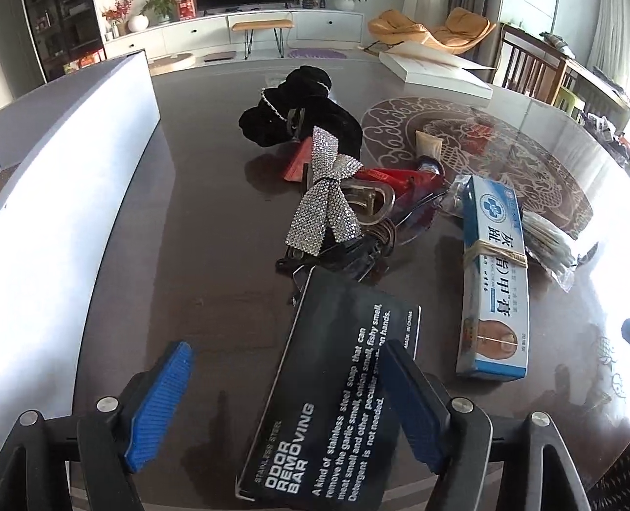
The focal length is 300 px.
- more distant: the spot at (375, 393) or the spot at (497, 220): the spot at (497, 220)
- more distant: the spot at (537, 206) or the spot at (455, 432): the spot at (537, 206)
- more distant: the spot at (213, 115) or the spot at (181, 179): the spot at (213, 115)
- direct distance the spot at (375, 393)–the spot at (181, 179): 23 cm
- the spot at (70, 109) depth: 14 cm
- Euclidean the spot at (213, 115)–the spot at (70, 109): 20 cm
